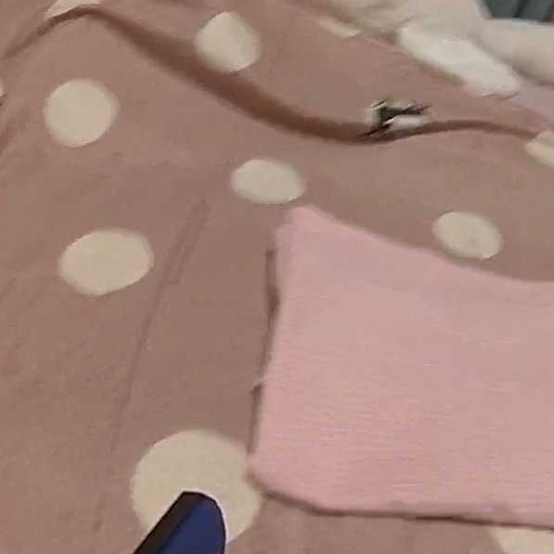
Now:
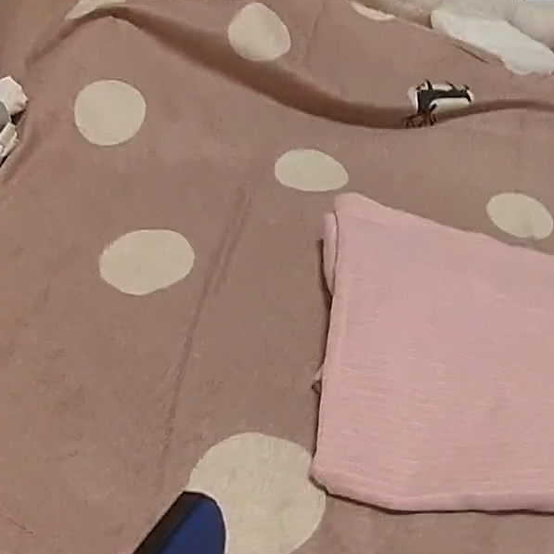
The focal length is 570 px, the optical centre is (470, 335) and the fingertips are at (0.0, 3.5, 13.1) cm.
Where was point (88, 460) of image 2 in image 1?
[43, 448]
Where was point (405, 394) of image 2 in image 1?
[340, 402]
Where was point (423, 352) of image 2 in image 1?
[360, 362]
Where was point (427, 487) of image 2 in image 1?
[358, 491]
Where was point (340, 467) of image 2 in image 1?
[275, 467]
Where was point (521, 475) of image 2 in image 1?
[448, 484]
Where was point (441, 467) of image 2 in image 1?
[372, 472]
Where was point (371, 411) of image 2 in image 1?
[309, 416]
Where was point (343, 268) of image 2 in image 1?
[291, 278]
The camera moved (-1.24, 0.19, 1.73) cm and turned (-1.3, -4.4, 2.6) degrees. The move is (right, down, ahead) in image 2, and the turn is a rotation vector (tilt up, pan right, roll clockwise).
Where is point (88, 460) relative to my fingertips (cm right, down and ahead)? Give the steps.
Same point in image 1: (43, 448)
Lens distortion: too large to triangulate
Depth: about 22.5 cm
Right of the camera: about -18.4 cm
Down from the camera: about 6.0 cm
Offset = (right, down, depth) - fingertips = (-18.4, 6.0, 22.5) - (0.0, 3.5, 13.1) = (-18.4, 2.5, 9.4) cm
Would closing now pinch that exact spot? no
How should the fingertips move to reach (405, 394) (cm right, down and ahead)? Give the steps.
Same point in image 1: (340, 402)
Lens distortion: too large to triangulate
Depth: about 30.4 cm
Right of the camera = (x - centre x) * depth / focal length = (405 - 470) * 30.4 / 570 = -3.5 cm
Down from the camera = (y - centre y) * depth / focal length = (394 - 335) * 30.4 / 570 = 3.1 cm
Offset = (right, down, depth) - fingertips = (-3.5, 3.1, 30.4) - (0.0, 3.5, 13.1) = (-3.5, -0.4, 17.3) cm
Would closing now pinch that exact spot? no
